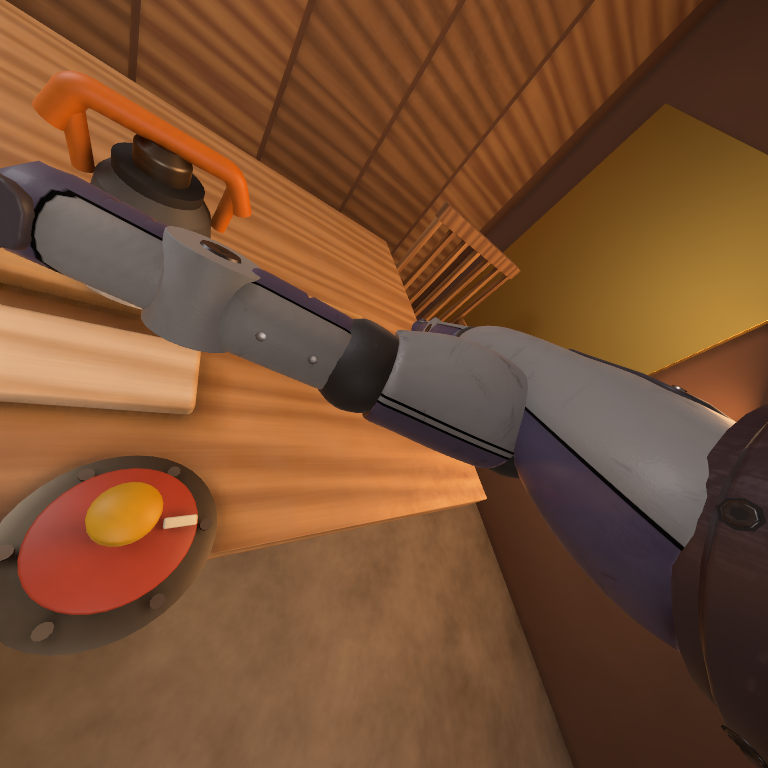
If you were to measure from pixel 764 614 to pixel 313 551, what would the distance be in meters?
1.319

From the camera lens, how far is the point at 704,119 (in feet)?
4.440

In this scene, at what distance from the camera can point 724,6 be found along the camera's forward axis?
1.362 metres

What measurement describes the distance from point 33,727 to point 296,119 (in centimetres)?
220.4

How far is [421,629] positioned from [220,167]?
65.37 inches

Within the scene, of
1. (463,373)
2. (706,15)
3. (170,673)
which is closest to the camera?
(463,373)

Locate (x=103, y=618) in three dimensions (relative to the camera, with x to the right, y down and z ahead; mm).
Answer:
(-247, 207, 247)

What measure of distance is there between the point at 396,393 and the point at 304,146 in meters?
1.929

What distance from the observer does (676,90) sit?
4.763 feet

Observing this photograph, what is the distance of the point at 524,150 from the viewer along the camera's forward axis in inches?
68.53

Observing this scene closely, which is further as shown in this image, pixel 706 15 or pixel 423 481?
pixel 706 15

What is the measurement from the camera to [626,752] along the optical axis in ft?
4.029

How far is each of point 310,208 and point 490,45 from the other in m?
1.295

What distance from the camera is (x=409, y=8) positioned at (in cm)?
116.9

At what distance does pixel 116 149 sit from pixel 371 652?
1518 millimetres

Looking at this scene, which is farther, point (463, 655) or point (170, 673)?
point (463, 655)

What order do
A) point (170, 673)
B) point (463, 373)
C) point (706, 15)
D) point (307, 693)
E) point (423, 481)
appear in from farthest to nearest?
1. point (706, 15)
2. point (307, 693)
3. point (170, 673)
4. point (423, 481)
5. point (463, 373)

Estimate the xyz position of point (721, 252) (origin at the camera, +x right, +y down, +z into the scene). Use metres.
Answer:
(1.447, -0.564, 1.203)

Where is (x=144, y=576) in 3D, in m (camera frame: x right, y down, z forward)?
(-0.216, 0.173, 0.253)

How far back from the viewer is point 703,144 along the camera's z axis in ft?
4.260

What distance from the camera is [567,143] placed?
5.805 feet

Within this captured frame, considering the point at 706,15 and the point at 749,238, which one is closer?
the point at 749,238

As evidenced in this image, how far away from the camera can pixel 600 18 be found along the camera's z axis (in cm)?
132.6
